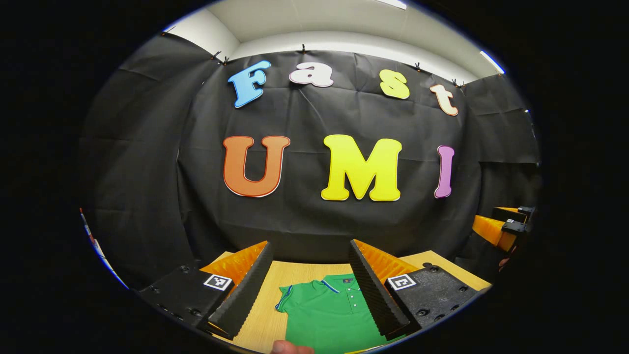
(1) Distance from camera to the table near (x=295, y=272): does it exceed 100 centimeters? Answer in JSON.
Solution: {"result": false}
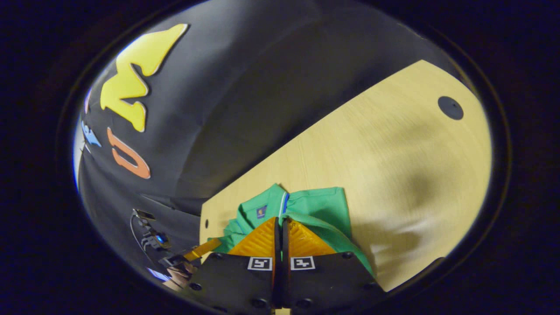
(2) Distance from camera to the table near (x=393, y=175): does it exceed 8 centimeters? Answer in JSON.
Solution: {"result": true}
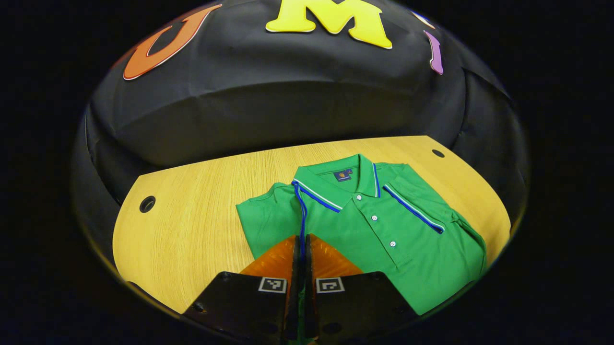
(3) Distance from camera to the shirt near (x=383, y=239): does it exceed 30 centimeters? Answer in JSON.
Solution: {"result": false}
